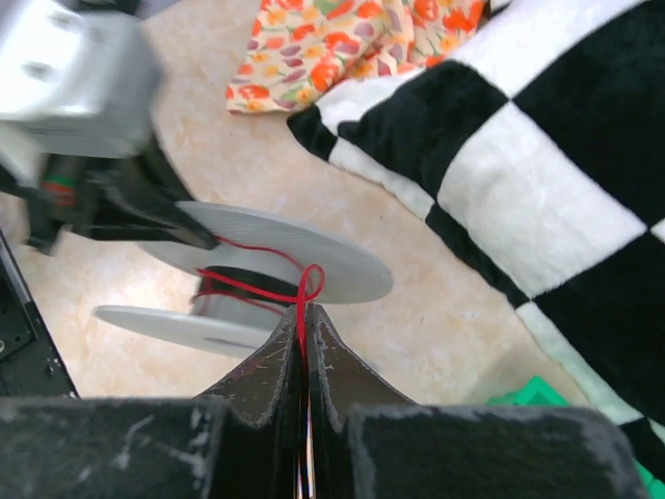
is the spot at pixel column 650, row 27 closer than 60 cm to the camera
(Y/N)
Y
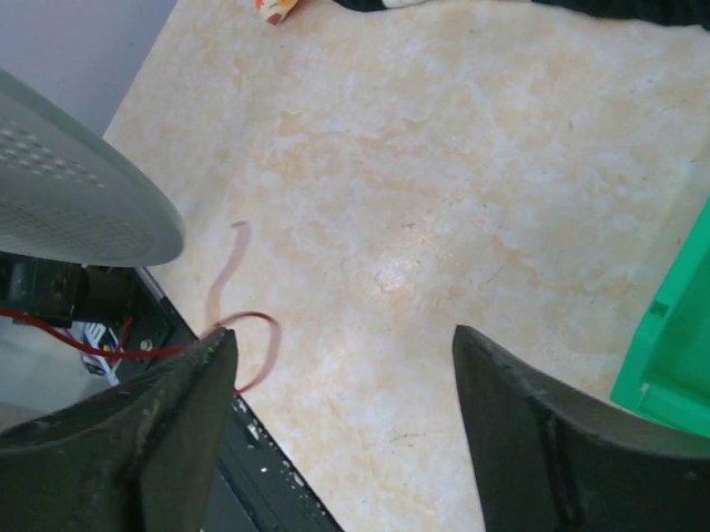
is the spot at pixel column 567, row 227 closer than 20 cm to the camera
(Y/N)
N
